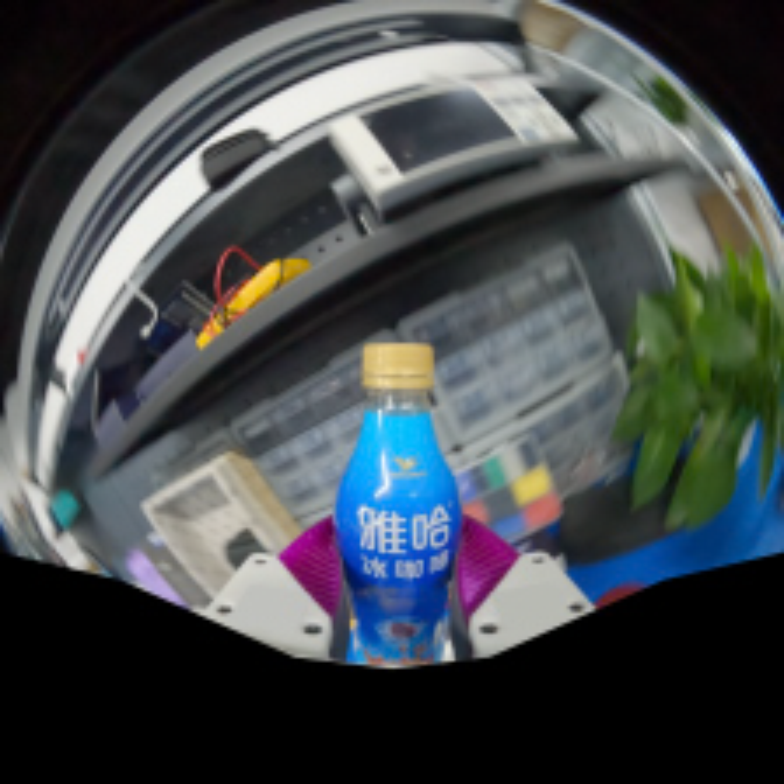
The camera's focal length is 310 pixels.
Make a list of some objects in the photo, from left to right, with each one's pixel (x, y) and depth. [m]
black object: [243, 547], 0.358 m
black object: [596, 526], 0.281 m

